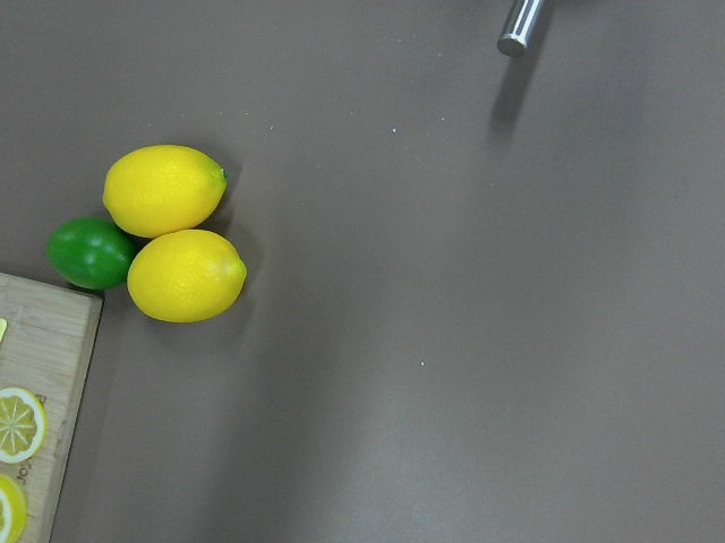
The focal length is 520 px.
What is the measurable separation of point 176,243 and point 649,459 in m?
0.35

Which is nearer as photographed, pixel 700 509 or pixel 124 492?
pixel 700 509

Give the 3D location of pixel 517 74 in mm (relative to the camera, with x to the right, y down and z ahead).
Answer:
(113, -145, 386)

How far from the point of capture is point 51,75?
45.5cm

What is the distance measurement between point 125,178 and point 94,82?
0.14 m

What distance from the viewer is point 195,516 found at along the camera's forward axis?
400mm

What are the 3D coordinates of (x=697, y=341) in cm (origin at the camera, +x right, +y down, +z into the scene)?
(22.4, 4.8, 35.1)

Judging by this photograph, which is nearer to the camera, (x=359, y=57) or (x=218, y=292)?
(x=218, y=292)

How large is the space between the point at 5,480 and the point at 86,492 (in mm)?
61

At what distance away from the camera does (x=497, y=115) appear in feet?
1.27

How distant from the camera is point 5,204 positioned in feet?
1.48

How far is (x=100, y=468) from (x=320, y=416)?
0.609ft

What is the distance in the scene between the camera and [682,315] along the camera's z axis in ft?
1.16

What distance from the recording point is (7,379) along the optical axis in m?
0.42

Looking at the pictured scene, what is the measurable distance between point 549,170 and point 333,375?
0.713 ft

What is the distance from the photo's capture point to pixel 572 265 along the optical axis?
0.37 metres

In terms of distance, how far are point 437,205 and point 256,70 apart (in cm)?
18.4

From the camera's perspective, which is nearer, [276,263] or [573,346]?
[573,346]

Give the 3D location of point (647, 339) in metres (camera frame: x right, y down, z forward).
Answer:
(0.193, 0.048, 0.356)

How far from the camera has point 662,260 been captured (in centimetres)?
35.9

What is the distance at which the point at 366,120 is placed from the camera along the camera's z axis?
403 millimetres
